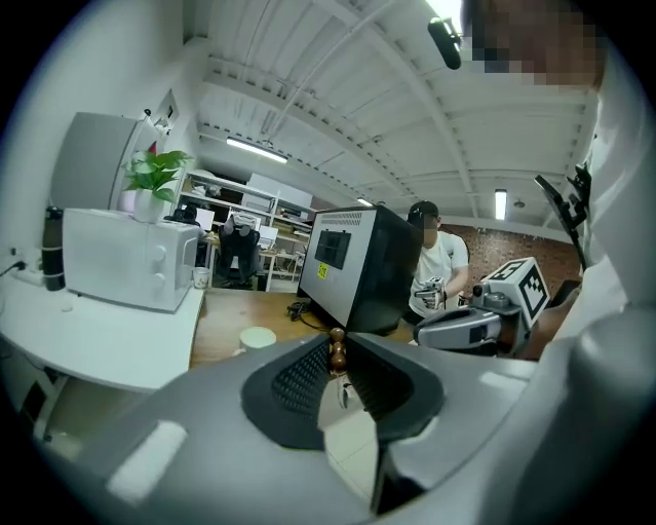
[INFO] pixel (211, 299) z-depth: 57cm
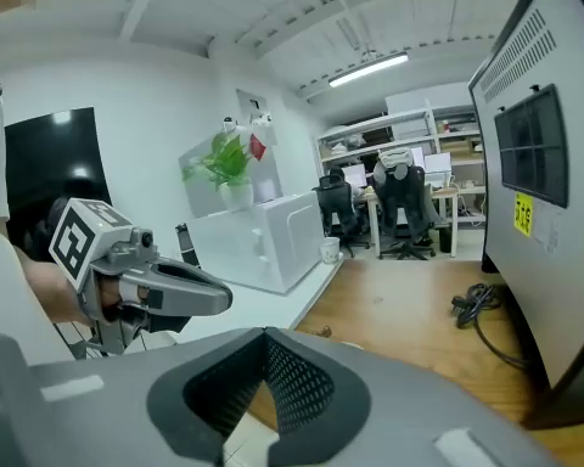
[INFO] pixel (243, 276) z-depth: 58cm
